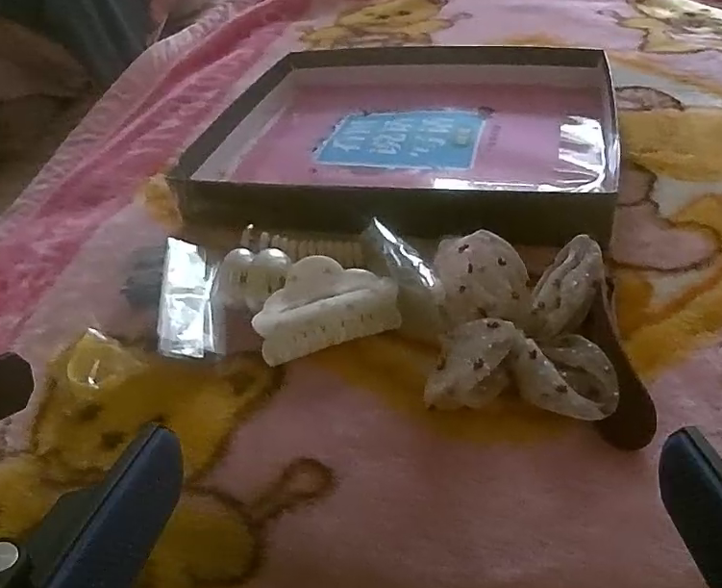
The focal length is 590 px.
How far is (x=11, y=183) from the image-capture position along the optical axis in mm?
579

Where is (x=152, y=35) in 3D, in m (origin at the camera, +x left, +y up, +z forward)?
(0.267, 0.317, 0.656)

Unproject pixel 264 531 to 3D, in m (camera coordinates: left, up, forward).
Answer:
(0.042, -0.100, 0.234)

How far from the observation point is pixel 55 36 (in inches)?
22.05

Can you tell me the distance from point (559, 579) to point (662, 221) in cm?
23.8

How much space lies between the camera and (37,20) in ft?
1.75

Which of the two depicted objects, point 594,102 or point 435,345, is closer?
point 435,345

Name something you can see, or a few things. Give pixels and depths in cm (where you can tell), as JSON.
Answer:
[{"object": "shallow dark box", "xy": [398, 200], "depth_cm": 34.3}, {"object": "dotted fabric bow headband", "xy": [523, 349], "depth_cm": 25.1}, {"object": "clear packet", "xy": [188, 296]}]

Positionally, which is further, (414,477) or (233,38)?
(233,38)

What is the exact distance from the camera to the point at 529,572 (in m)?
0.20

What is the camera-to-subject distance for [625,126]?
1.383ft

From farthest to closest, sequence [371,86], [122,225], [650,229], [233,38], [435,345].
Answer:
1. [233,38]
2. [371,86]
3. [122,225]
4. [650,229]
5. [435,345]

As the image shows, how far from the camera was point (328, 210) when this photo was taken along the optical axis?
1.200ft

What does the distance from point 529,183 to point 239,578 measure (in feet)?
0.97

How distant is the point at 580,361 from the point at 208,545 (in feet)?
0.60

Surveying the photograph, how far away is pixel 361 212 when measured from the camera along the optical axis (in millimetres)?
359

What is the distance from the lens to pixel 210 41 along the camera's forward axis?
0.69m

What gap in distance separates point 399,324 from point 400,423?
6.1 cm
